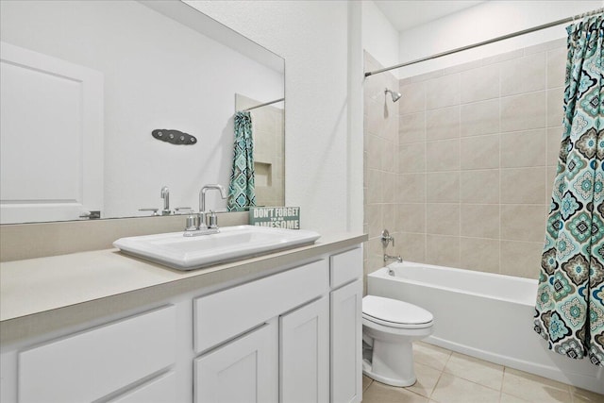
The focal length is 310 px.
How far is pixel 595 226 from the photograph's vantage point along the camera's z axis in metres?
1.61

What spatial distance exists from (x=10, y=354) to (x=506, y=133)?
9.82 ft

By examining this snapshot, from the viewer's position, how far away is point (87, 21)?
102 centimetres

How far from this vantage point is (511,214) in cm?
244

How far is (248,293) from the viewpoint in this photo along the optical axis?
86 cm

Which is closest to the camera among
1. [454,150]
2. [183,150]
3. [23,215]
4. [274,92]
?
[23,215]

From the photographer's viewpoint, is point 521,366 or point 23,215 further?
point 521,366

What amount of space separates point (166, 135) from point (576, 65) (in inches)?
89.7

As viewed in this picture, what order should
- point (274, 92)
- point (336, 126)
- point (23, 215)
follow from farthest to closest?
point (336, 126), point (274, 92), point (23, 215)

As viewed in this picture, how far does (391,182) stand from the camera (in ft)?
9.37

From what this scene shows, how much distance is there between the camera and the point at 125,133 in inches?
44.0

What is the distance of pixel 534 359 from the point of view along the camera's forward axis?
1867mm

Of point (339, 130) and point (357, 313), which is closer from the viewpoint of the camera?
point (357, 313)

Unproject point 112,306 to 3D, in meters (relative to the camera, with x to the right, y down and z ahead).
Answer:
(-0.36, 0.20, 0.58)

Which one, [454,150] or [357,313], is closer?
[357,313]

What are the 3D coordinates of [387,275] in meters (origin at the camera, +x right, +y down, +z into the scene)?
(0.71, 0.61, 2.55)

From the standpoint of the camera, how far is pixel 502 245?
2.48 metres

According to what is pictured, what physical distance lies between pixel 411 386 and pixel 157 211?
66.4 inches

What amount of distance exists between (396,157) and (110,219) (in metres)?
2.54

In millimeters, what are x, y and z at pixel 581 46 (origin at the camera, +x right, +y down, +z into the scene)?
(1633, -903, 1786)

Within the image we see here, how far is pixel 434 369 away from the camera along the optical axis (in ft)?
6.38

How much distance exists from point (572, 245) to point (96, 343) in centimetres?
212

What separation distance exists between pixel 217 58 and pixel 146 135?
518 mm
